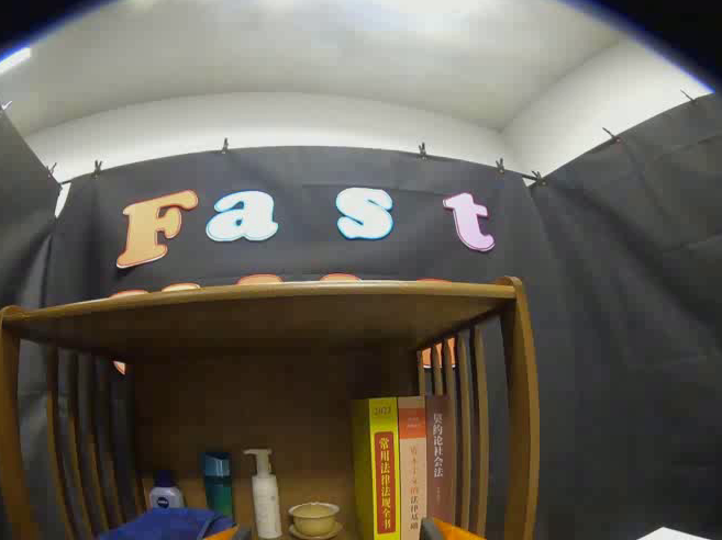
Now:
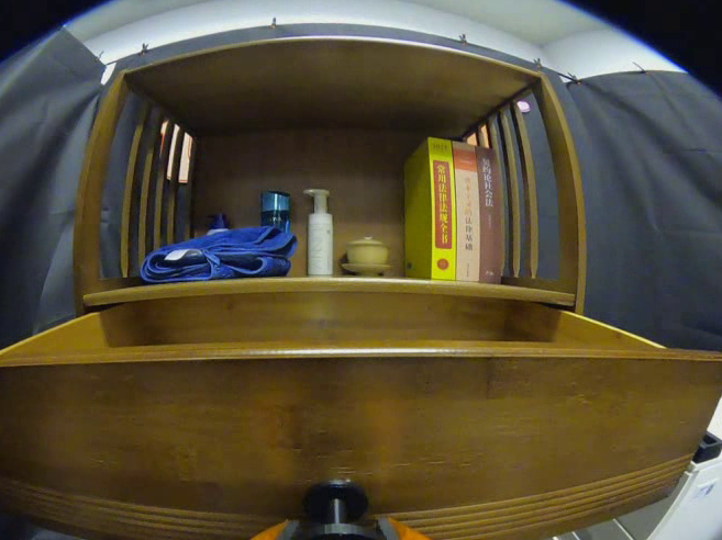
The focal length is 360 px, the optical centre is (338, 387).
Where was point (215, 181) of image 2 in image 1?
[156, 423]
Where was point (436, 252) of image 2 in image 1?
[379, 537]
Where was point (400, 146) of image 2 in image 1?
[346, 376]
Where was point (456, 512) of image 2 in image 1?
out of view
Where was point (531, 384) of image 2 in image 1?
out of view
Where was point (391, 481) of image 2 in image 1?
out of view
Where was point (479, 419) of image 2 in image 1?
out of view
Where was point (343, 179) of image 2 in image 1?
[288, 420]
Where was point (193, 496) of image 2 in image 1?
out of view
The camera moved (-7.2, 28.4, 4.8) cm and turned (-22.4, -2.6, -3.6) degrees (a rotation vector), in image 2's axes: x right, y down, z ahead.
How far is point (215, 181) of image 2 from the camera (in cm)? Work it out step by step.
Same point in image 1: (156, 423)
Lens distortion: too large to triangulate
Depth: about 58.2 cm
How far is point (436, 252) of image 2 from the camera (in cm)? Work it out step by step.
Same point in image 1: (379, 537)
Lens distortion: too large to triangulate
Depth: about 48.8 cm
